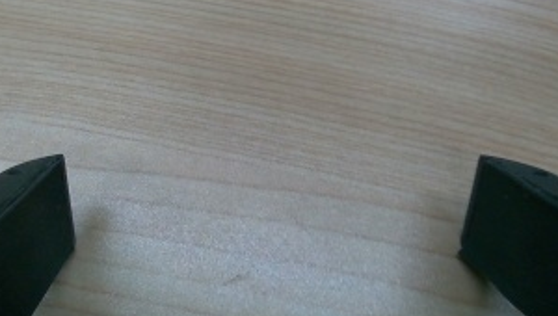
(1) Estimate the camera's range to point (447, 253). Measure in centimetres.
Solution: 10.3
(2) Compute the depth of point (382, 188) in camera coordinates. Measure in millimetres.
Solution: 108
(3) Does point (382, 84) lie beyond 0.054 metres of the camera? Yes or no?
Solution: Yes.
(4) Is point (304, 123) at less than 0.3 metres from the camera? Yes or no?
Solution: Yes.
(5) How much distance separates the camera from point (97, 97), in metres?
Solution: 0.109
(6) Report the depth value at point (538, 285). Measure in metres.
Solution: 0.074
